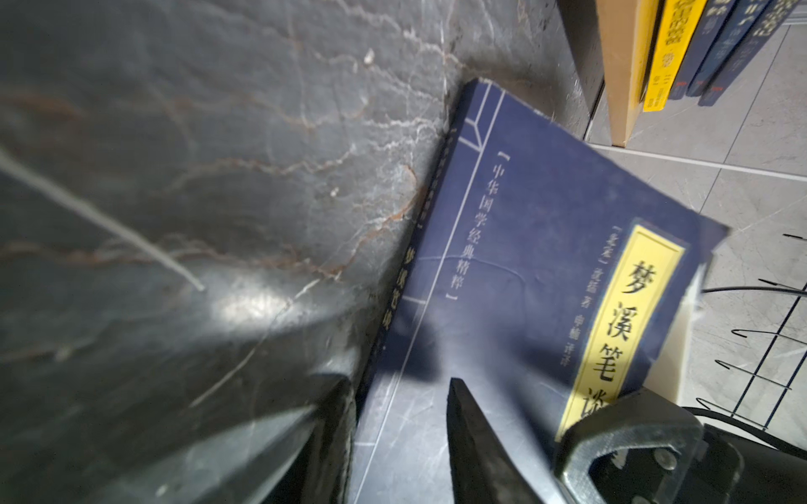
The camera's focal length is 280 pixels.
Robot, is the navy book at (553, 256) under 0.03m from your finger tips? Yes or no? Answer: No.
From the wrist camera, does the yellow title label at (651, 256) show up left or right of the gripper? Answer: right
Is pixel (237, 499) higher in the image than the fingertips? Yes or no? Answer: No.
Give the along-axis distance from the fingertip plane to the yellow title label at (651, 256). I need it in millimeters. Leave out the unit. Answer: 46
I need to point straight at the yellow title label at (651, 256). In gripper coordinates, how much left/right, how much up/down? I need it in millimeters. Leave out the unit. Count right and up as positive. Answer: [111, 25]
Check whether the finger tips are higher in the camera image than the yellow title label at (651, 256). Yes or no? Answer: No.
